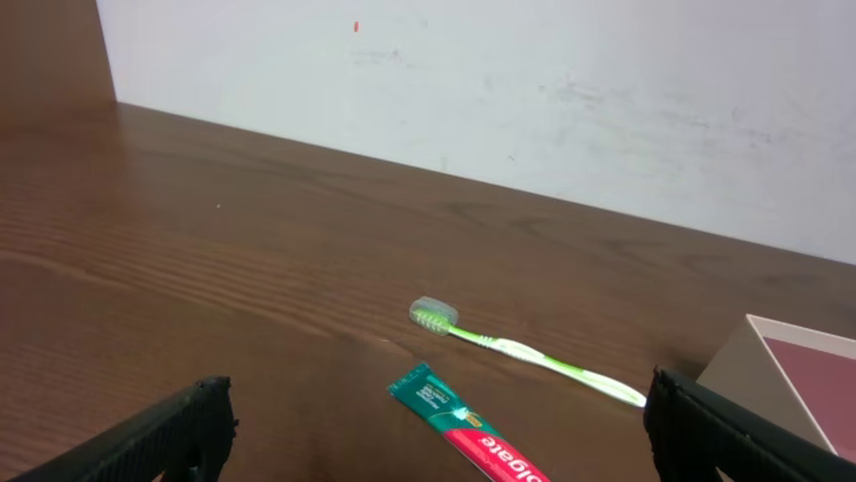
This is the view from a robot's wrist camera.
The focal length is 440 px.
The depth at the toothpaste seen at x=420, y=388 is 29 cm.
Depth-wise, along the approach, the green toothbrush seen at x=432, y=313 lies in front of the fingers by 22 cm.
